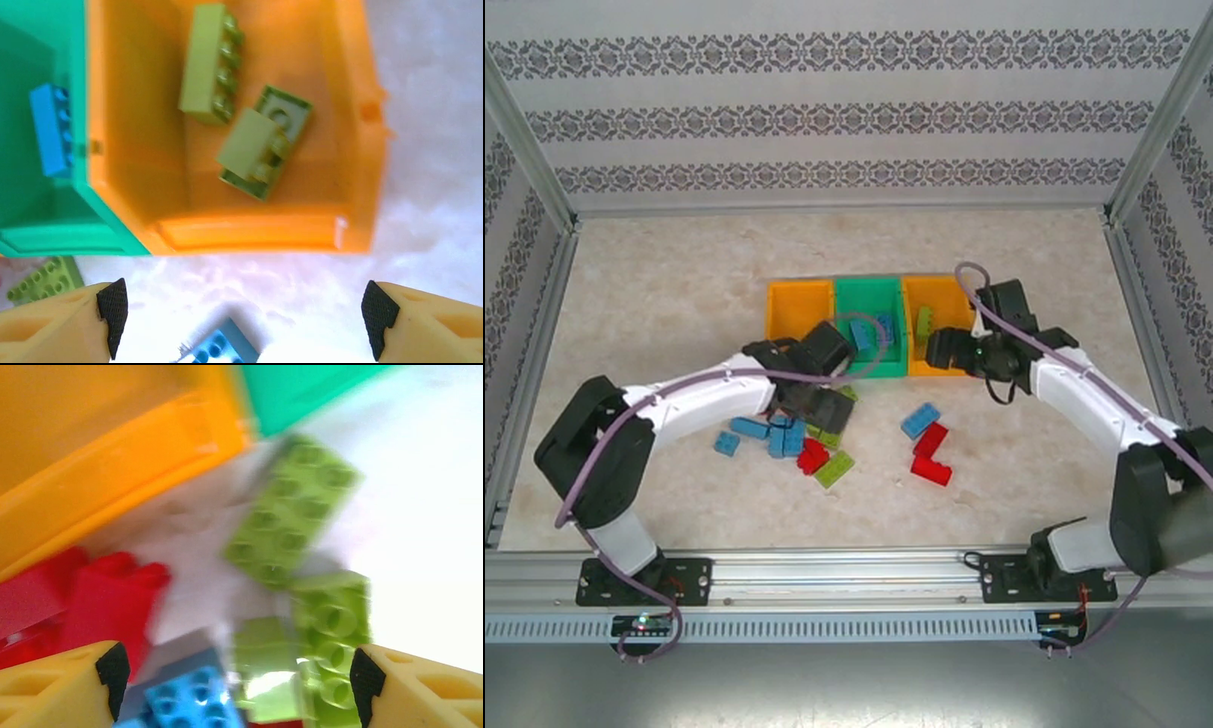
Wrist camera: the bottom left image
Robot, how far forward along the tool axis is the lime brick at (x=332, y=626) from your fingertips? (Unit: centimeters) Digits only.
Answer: 2.6
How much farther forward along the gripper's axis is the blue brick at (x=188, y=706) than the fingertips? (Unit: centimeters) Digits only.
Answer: 1.5
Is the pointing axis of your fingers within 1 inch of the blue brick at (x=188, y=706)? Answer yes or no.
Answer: no
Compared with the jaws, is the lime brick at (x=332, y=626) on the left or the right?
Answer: right
